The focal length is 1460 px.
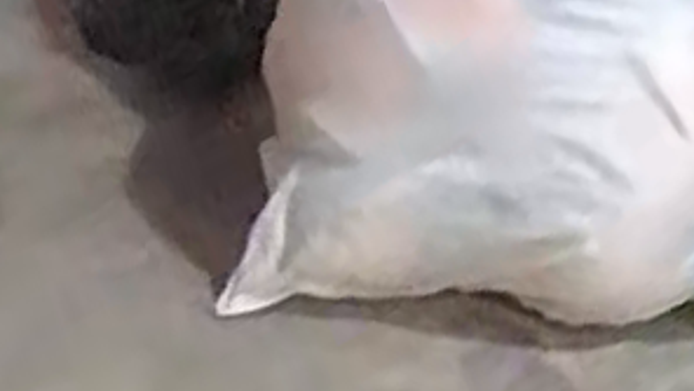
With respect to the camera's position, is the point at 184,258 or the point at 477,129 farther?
the point at 184,258

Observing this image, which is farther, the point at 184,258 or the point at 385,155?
the point at 184,258

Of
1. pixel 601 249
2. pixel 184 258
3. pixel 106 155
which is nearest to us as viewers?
pixel 601 249

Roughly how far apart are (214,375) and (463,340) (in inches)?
9.15

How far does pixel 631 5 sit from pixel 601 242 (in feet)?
0.73

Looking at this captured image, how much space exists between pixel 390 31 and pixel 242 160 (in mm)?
338

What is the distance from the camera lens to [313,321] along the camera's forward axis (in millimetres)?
1366

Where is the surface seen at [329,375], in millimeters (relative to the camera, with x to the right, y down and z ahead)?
(-16, 164, 1325)

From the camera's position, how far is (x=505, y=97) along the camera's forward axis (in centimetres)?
117.9

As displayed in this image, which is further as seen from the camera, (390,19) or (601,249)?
(601,249)

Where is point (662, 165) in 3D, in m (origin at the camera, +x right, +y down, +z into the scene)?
(0.275, -0.027, 1.269)

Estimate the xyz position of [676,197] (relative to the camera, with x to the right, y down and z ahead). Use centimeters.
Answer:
(29.2, 0.2, 129.3)

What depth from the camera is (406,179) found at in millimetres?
1245

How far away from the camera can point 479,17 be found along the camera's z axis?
1.16m

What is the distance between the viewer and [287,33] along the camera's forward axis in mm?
1279

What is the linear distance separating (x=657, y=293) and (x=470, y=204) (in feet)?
0.72

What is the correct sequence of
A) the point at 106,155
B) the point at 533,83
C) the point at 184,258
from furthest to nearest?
1. the point at 106,155
2. the point at 184,258
3. the point at 533,83

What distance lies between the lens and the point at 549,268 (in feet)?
4.36

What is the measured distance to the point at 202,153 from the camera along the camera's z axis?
4.887 ft

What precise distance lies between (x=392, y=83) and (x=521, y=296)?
268 mm

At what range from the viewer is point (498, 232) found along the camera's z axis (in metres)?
1.29

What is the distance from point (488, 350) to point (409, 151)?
23.4 cm

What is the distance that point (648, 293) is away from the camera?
135.8 cm
